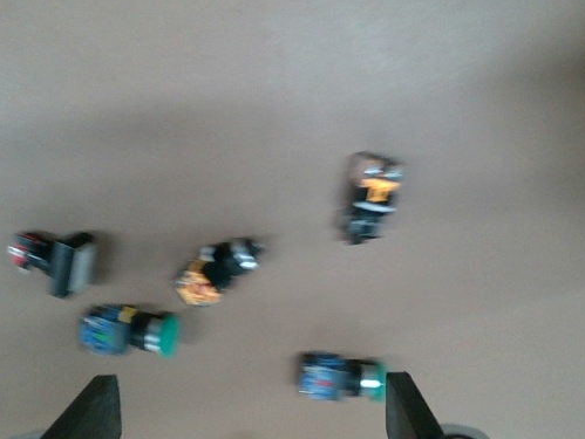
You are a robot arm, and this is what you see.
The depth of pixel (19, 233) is 15.1in.
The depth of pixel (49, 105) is 14.0in.
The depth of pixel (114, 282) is 15.8in.
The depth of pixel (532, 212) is 16.3in.
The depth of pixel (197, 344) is 16.8in.
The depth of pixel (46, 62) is 13.7in.
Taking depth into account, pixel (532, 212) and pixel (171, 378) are 14.6in apart.
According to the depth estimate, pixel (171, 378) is 17.1in from the camera.
